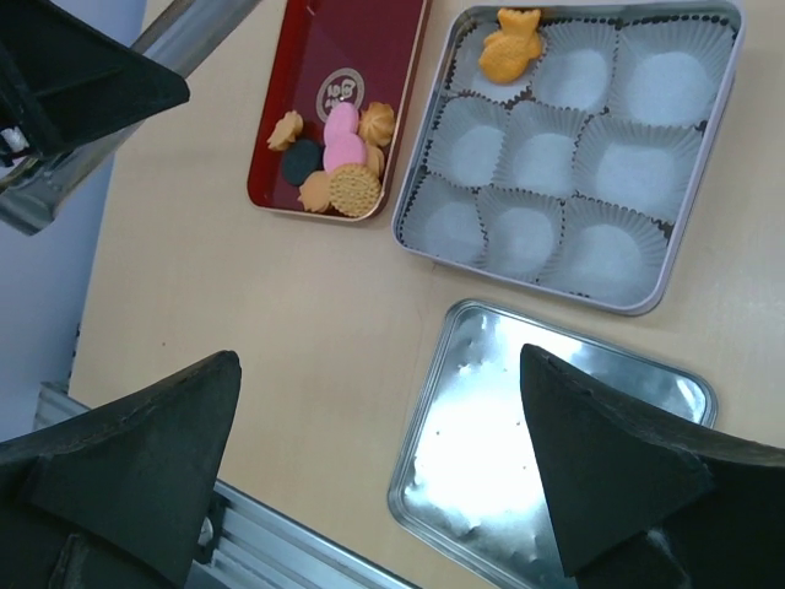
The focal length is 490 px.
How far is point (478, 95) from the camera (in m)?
0.36
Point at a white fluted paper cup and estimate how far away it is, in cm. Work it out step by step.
Position in the image: (635, 166)
Edge pixels: (578, 143), (689, 177)
Size in the image = sqrt((689 - 578)**2 + (177 - 143)**2) = 116 px
True size ~ 7.0 cm
Depth = focal length * true size / size in the image = 490 * 7.0 / 116 = 29.6 cm
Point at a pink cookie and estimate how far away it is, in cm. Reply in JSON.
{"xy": [347, 147], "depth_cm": 41.7}
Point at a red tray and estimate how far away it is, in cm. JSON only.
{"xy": [345, 49], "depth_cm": 46.6}
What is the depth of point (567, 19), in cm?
32.1
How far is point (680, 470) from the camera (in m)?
0.06
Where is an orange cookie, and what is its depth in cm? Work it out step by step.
Position in the image: (356, 189)
Edge pixels: (355, 165), (355, 217)
Size in the image = 217 - 165 = 52 px
True size ~ 4.6 cm
Depth = focal length * true size / size in the image = 490 * 4.6 / 52 = 43.3 cm
